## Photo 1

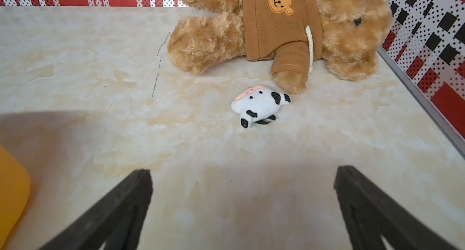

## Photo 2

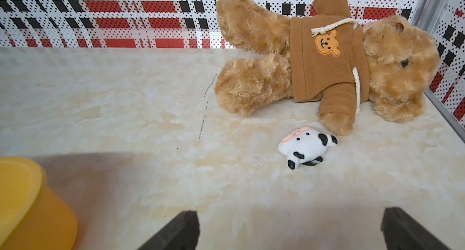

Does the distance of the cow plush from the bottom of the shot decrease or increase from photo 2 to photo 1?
increase

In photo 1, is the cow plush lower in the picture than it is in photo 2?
no

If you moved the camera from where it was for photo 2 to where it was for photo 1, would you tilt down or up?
down

